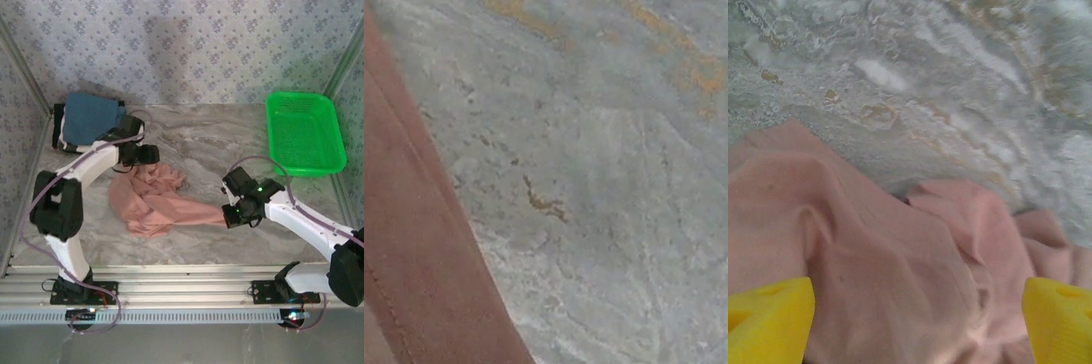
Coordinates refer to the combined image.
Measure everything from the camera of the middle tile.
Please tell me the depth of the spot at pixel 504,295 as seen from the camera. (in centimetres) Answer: 16.5cm
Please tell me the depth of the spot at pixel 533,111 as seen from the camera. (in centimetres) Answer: 15.8cm
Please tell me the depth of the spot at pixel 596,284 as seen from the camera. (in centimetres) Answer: 16.6cm
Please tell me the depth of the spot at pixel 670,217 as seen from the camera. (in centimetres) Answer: 16.4cm
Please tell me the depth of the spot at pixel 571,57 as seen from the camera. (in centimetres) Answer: 15.7cm
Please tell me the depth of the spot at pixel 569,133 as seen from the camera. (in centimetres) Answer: 15.9cm
